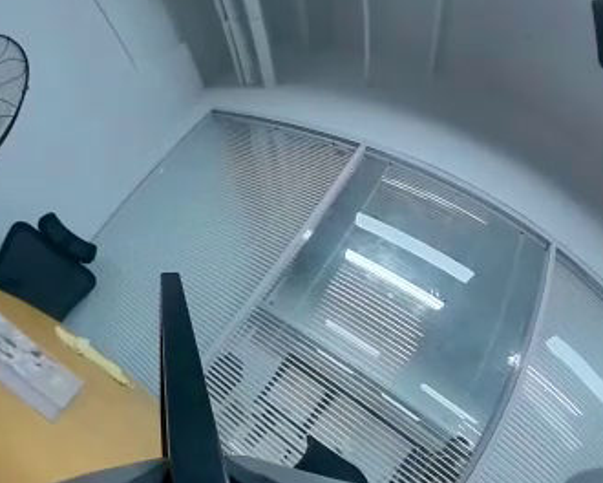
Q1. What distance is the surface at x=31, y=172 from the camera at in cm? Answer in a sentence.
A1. The range from the camera to the surface at x=31, y=172 is 101.5 cm.

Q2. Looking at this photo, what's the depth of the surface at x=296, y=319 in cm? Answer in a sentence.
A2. The distance from the camera to the surface at x=296, y=319 is 112.0 cm.

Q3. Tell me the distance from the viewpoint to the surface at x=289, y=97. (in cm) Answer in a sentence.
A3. Looking through the camera, the surface at x=289, y=97 is about 196.0 cm away.

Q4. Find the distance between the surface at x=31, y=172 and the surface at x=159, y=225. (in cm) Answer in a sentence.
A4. The vector from the surface at x=31, y=172 to the surface at x=159, y=225 has a length of 76.6 cm.

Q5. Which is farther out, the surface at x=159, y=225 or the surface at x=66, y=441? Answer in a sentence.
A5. Depth comparison of the surface at x=159, y=225 and the surface at x=66, y=441: the farther is the surface at x=159, y=225.

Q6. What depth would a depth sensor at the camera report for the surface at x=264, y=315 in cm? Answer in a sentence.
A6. The z-distance from the camera to the surface at x=264, y=315 is 112.4 cm.

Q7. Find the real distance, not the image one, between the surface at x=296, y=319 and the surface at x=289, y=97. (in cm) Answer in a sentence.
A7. distance from the surface at x=296, y=319 to the surface at x=289, y=97 is roughly 154.7 cm

